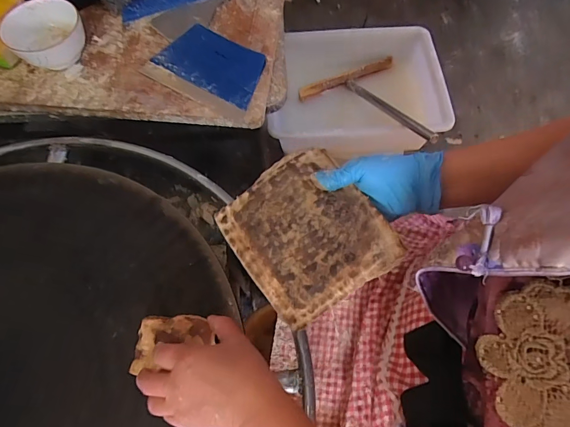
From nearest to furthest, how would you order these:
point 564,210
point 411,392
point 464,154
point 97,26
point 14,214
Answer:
1. point 564,210
2. point 411,392
3. point 464,154
4. point 14,214
5. point 97,26

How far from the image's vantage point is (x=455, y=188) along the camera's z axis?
14.67 inches

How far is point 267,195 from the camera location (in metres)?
0.397

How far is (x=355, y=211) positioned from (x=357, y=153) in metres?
0.450

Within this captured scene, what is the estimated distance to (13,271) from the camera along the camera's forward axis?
1.434ft

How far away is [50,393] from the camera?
389 mm

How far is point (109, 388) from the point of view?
38.8cm

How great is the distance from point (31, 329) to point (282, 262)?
0.983ft

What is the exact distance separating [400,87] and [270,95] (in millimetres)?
390

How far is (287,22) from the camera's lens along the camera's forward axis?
5.067 feet

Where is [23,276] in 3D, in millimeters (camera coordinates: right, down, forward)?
(-310, 75, 436)

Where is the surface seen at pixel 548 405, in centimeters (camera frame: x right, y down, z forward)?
(13.2, 9.6, 18.4)

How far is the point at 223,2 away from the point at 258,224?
0.496m

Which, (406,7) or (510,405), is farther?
(406,7)

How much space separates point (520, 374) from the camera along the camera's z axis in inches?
8.00

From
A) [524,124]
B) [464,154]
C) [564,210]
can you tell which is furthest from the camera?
[524,124]

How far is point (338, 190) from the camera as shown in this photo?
394mm

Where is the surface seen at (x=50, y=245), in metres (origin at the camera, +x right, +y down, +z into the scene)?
(-0.289, 0.039, 0.455)

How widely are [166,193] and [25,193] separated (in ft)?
2.108

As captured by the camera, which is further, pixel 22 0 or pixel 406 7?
pixel 406 7

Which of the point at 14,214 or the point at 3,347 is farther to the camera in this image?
the point at 14,214

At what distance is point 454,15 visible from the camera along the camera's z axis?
56.04 inches

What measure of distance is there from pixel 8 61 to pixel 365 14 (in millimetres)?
1249
